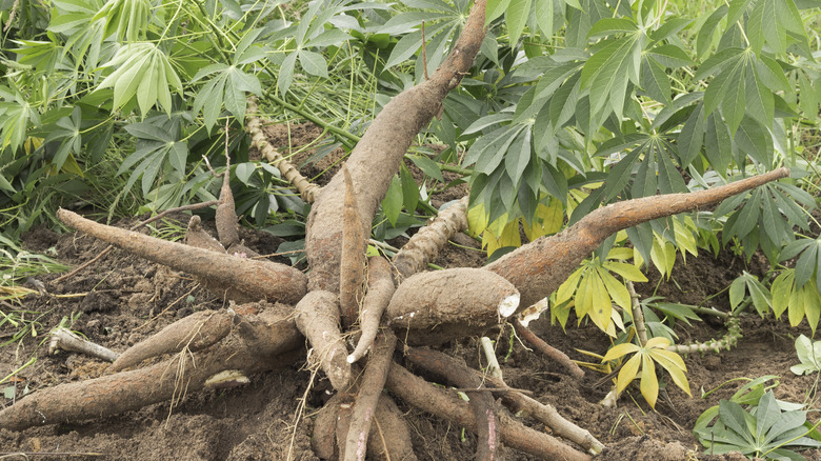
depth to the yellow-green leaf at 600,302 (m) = 1.52
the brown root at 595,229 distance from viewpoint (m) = 1.14
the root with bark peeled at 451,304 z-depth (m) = 1.12
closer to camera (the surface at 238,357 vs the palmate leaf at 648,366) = surface at 238,357
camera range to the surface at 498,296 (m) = 1.08
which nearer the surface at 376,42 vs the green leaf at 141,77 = green leaf at 141,77
